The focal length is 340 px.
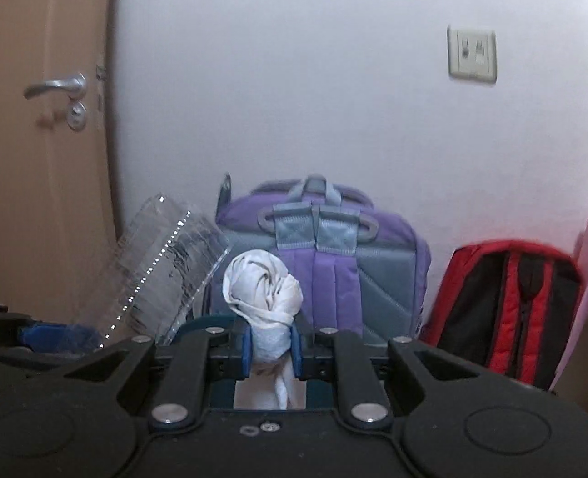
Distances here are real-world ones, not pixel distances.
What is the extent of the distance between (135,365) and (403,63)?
55.1 centimetres

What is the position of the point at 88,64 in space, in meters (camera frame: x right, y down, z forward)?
(-0.404, -0.349, 0.513)

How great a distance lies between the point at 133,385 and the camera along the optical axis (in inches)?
2.59

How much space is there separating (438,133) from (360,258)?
259mm

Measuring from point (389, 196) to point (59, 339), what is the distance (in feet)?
1.67

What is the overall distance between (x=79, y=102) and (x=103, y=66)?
3.51 inches

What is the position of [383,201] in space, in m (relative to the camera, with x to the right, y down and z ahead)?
(0.151, -0.063, 0.554)

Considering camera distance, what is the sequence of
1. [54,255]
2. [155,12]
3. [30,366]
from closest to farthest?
[30,366], [155,12], [54,255]

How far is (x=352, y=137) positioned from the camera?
21.09 inches

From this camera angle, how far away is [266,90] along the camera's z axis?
54.9 cm

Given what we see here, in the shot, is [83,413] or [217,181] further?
[217,181]

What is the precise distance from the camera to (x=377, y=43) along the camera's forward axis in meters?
0.47

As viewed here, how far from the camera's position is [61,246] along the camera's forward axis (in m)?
0.65

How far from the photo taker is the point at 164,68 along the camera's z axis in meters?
0.58

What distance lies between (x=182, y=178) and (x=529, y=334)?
2.313ft

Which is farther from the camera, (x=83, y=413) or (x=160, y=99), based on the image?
(x=160, y=99)

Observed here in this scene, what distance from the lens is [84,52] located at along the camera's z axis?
1.651ft

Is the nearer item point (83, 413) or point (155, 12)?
point (83, 413)

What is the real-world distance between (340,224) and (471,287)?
252 mm

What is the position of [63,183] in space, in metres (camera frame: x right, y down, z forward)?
(-0.496, -0.119, 0.598)

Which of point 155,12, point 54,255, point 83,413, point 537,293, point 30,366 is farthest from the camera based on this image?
point 54,255

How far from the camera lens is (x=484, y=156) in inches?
18.70

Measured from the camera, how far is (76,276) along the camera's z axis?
0.68 meters
